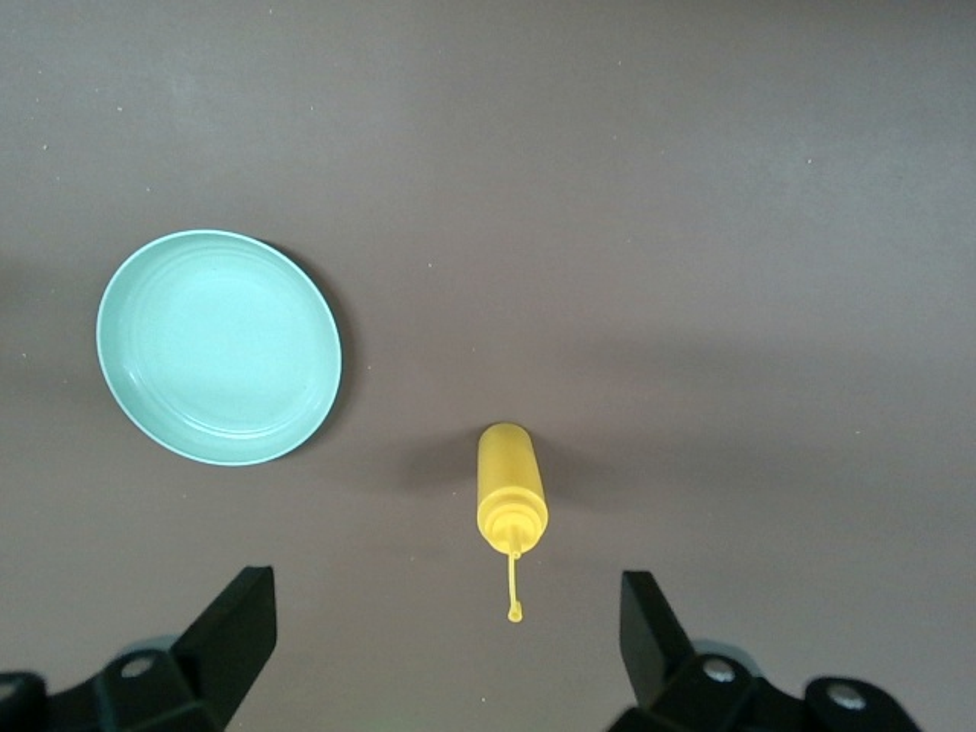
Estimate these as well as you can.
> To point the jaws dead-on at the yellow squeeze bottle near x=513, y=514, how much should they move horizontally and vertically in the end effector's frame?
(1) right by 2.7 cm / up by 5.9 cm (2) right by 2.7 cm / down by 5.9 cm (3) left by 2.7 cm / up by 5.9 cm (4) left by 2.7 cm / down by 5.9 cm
(2) right by 2.7 cm / down by 5.9 cm
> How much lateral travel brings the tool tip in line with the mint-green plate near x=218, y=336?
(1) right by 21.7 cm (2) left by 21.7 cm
(2) left by 21.7 cm
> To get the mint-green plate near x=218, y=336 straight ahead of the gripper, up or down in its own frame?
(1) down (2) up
(2) up
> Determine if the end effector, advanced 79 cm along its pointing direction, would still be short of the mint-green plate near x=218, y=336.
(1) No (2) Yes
(1) No
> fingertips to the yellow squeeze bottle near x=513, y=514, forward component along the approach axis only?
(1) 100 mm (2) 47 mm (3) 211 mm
(3) 211 mm
